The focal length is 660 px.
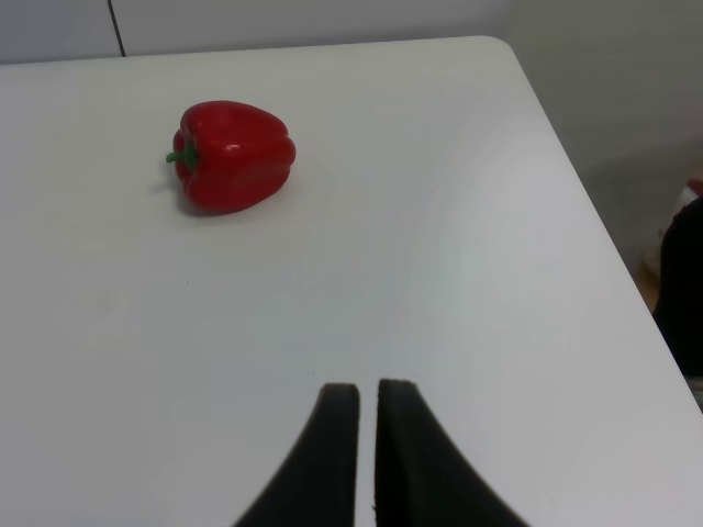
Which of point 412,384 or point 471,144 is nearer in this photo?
point 412,384

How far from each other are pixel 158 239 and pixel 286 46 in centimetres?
27.2

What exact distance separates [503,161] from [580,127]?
33.5 cm

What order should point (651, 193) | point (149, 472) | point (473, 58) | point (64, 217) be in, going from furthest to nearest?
point (651, 193), point (473, 58), point (64, 217), point (149, 472)

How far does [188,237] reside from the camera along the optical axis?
510 millimetres

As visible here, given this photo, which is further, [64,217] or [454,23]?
[454,23]

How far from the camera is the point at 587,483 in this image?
1.281 ft

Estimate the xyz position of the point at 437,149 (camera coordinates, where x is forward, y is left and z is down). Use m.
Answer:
(0.583, -0.078, -0.104)

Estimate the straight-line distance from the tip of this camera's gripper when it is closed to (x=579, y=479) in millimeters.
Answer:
317

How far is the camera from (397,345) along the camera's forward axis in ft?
1.481

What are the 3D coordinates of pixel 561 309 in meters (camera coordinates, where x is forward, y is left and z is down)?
(0.473, -0.152, 0.029)

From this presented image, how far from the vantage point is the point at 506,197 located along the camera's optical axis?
546 millimetres

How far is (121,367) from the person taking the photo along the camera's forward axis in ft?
1.427

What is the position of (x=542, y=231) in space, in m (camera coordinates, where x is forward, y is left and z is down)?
(0.522, -0.152, -0.029)

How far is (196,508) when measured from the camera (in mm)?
378

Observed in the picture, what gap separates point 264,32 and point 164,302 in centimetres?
31.7

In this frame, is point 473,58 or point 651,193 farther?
point 651,193

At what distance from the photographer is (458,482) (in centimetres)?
8.4

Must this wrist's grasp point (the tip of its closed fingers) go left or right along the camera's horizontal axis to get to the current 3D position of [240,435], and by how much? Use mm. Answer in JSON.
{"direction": "left", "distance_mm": 71}

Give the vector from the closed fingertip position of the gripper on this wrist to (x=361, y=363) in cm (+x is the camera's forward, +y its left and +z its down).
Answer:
(32.2, -0.4, 3.4)

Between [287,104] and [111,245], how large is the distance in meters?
0.216

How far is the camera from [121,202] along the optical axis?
1.737 feet

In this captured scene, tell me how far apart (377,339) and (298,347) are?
0.054 m

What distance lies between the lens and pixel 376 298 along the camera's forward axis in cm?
47.7

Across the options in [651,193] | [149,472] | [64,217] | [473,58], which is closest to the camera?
[149,472]

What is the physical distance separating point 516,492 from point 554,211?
0.790ft

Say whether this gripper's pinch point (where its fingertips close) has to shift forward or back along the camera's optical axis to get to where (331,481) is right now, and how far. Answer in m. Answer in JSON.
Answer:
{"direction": "back", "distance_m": 0.036}
